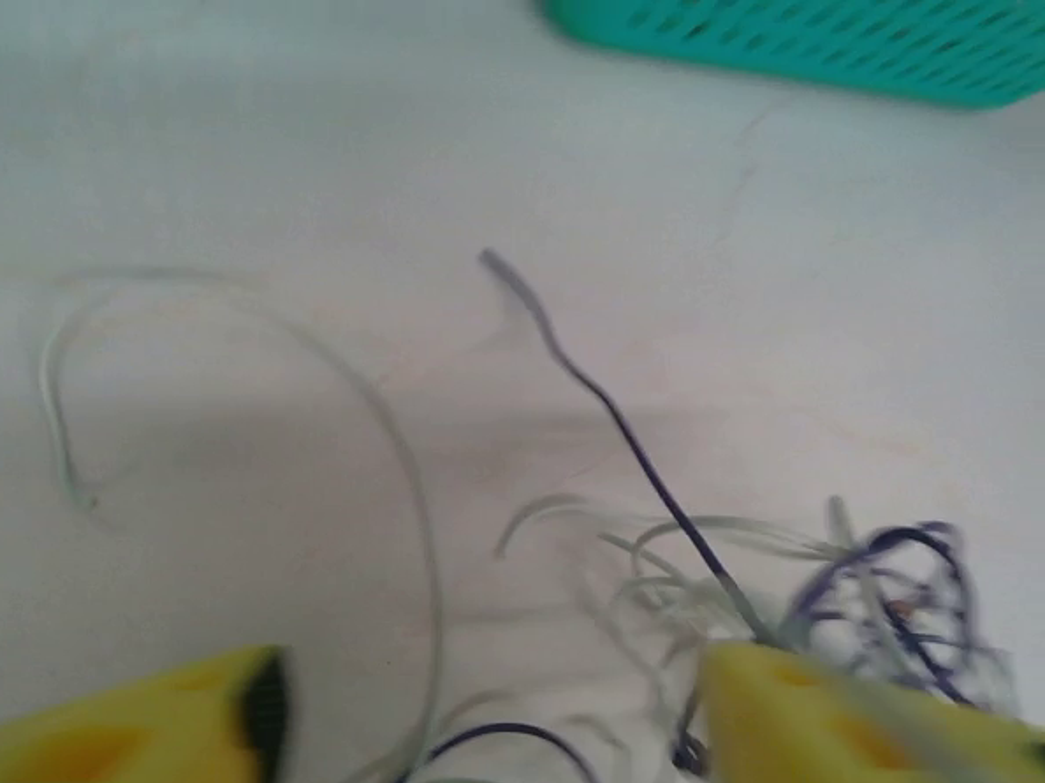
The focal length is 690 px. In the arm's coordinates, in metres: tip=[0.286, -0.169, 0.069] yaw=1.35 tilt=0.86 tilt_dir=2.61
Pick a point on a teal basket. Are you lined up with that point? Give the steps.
Teal basket: pixel (949, 51)
Where the gripper would land if lowered straight down: (408, 680)
Error right in the image ~ 0.162 m
Error up in the image ~ 0.185 m
Image right, in the arm's axes = (cos(yaw), sin(yaw)) = (cos(1.35), sin(1.35)) = (0.219, 0.976)
Image up, in the arm's axes = (-sin(yaw), cos(yaw)) = (-0.976, 0.219)
Move = error right * image right + error up * image up = 0.162 * (0.219, 0.976) + 0.185 * (-0.976, 0.219) = (-0.145, 0.199) m
New position = tip + move = (0.286, -0.169) + (-0.145, 0.199) = (0.141, 0.030) m
Distance to move = sqrt((-0.145)**2 + 0.199**2) = 0.246 m
Lined up (within 0.02 m)? 0.246 >= 0.02, so no
